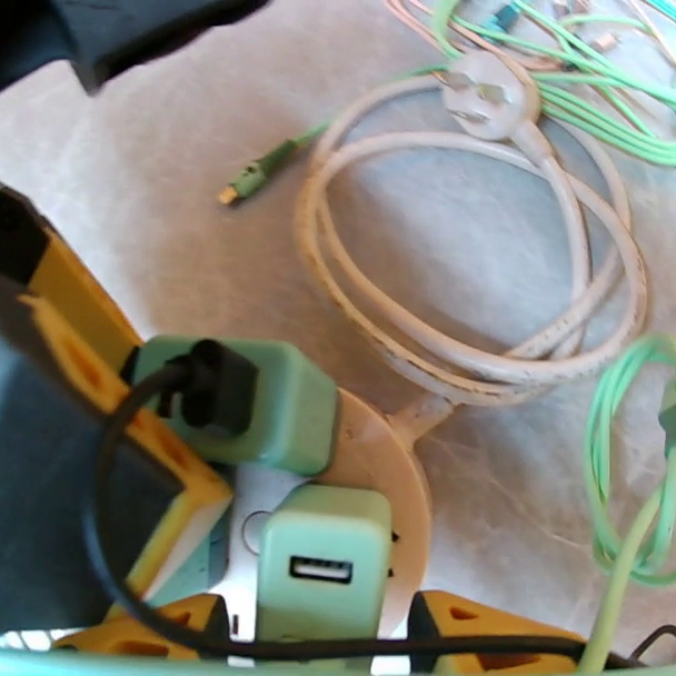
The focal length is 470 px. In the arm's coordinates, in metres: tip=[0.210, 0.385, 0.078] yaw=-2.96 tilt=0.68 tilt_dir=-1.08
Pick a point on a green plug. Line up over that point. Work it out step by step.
Green plug: pixel (322, 549)
Going straight down, the gripper lands at: (326, 596)
Offset right in the picture ≈ 0.001 m
Offset up in the picture ≈ 0.013 m
Picture right, in the arm's axes = (cos(yaw), sin(yaw)) = (cos(-2.96), sin(-2.96)) = (-0.984, -0.181)
Picture up, in the arm's axes = (-sin(yaw), cos(yaw)) = (0.181, -0.984)
Move = offset right × picture right + offset up × picture up = 0.001 × (-0.984, -0.181) + 0.013 × (0.181, -0.984) = (0.001, -0.013) m
Target = tip + move = (0.210, 0.385) + (0.001, -0.013) = (0.211, 0.372) m
Distance to move = √(0.001² + (-0.013)²) = 0.013 m
Lined up already (within 0.02 m)? 0.013 < 0.02, so yes
